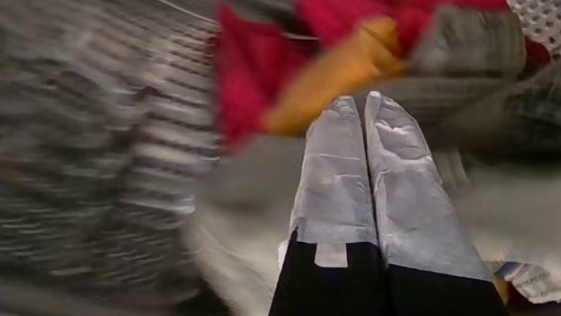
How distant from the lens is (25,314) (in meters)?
0.259

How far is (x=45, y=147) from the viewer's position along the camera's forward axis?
0.360 meters

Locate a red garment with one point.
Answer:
(256, 60)

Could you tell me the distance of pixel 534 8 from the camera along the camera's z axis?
0.392 metres

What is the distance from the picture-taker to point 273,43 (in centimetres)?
47.9

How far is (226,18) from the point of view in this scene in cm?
49.3
